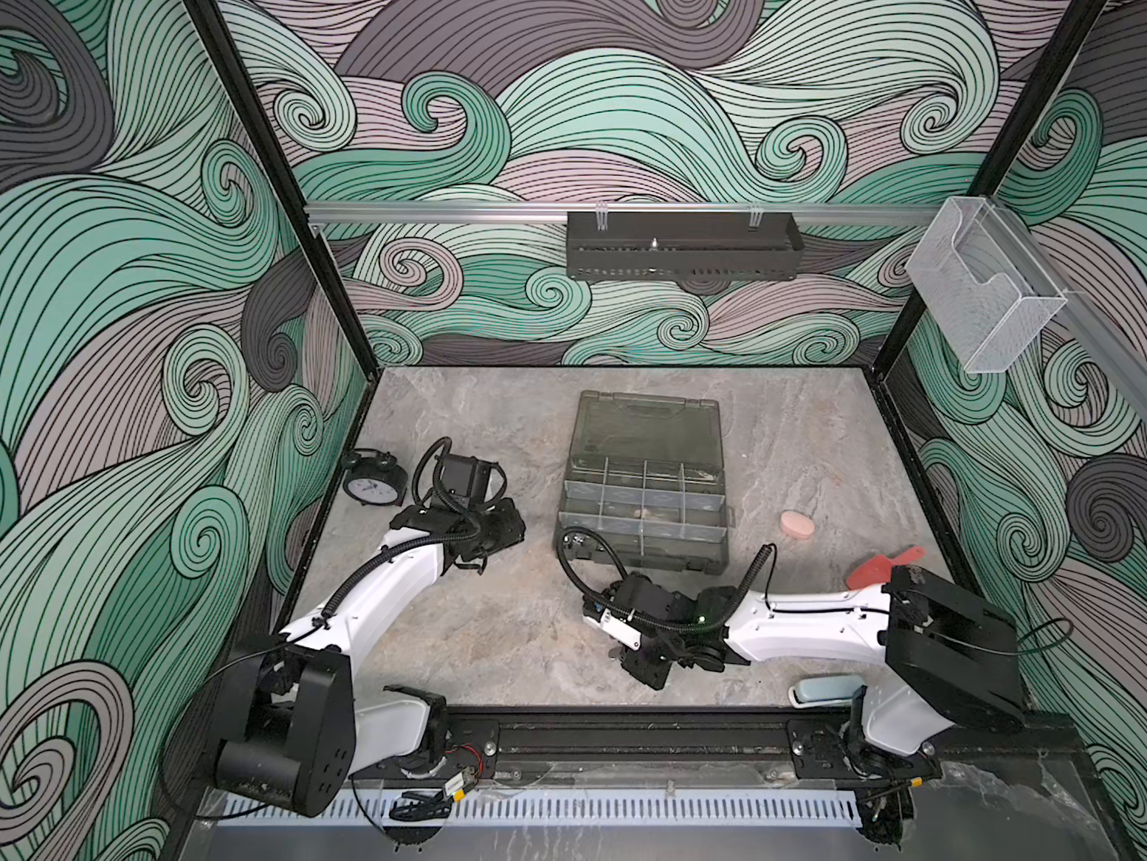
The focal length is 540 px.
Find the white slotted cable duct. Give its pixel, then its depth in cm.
(493, 806), 71.3 cm
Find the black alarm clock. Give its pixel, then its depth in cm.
(374, 478), 94.9 cm
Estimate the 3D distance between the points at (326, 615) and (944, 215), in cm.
106.6
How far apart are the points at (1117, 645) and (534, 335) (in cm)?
109.5
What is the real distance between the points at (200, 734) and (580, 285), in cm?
95.9
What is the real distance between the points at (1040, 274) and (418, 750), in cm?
106.4
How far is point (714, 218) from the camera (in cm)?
95.9
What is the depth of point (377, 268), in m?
1.080
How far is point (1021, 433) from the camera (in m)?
0.872
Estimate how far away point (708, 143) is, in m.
0.892
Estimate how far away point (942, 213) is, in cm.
91.7
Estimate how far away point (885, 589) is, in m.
0.481
